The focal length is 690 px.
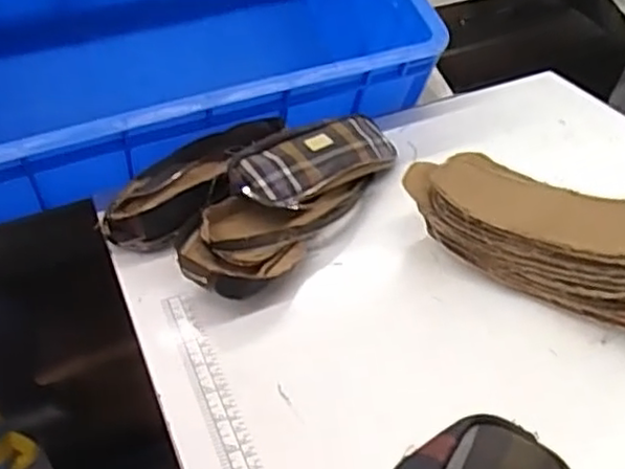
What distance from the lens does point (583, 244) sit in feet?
1.66

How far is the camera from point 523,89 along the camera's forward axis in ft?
2.49

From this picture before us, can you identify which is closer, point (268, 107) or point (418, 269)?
point (418, 269)

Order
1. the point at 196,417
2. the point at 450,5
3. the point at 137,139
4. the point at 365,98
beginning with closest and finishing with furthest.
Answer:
the point at 196,417
the point at 137,139
the point at 365,98
the point at 450,5

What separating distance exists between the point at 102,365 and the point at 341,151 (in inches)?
21.88

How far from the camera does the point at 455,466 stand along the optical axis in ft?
0.86

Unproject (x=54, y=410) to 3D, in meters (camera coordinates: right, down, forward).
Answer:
(-0.385, 0.263, 1.029)

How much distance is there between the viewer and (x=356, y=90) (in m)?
0.69

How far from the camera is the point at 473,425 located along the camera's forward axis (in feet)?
0.90

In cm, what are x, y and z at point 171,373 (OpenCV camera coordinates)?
(-9.9, 9.7, 48.3)

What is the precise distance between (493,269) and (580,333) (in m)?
0.08

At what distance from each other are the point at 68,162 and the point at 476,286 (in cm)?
36.7

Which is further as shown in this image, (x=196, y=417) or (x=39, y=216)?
(x=39, y=216)

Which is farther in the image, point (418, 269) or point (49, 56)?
point (49, 56)

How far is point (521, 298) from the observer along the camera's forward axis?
51.3cm

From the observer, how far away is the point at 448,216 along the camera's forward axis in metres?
0.54

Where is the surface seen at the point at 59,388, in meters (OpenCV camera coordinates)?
(-0.379, 0.231, 1.032)

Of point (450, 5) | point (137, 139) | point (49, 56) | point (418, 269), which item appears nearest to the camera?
point (418, 269)

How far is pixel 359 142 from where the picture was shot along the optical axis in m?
0.63

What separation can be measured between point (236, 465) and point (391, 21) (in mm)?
536

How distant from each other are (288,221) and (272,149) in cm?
7.5

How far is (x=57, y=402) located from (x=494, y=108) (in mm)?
756

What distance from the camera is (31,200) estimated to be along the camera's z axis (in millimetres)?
626
